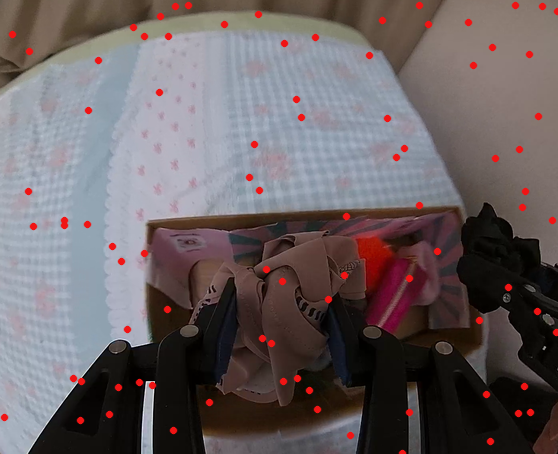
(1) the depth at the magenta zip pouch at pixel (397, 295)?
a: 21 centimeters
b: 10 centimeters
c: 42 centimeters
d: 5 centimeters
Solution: a: 21 centimeters
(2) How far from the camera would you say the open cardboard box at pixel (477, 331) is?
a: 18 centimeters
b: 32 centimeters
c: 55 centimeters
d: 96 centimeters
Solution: a: 18 centimeters
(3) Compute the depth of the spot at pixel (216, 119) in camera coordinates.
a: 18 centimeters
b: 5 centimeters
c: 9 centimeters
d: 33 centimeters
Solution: d: 33 centimeters
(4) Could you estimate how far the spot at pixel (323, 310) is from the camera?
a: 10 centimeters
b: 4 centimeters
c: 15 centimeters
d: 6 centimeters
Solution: a: 10 centimeters
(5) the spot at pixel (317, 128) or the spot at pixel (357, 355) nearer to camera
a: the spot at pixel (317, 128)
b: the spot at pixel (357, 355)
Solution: b: the spot at pixel (357, 355)
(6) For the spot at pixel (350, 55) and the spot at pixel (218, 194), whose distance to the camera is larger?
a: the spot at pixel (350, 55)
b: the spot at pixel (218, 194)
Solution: a: the spot at pixel (350, 55)
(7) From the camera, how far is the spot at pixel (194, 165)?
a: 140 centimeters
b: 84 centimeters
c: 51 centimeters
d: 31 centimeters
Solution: d: 31 centimeters
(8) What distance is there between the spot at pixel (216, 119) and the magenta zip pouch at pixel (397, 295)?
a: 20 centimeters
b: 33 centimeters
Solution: b: 33 centimeters
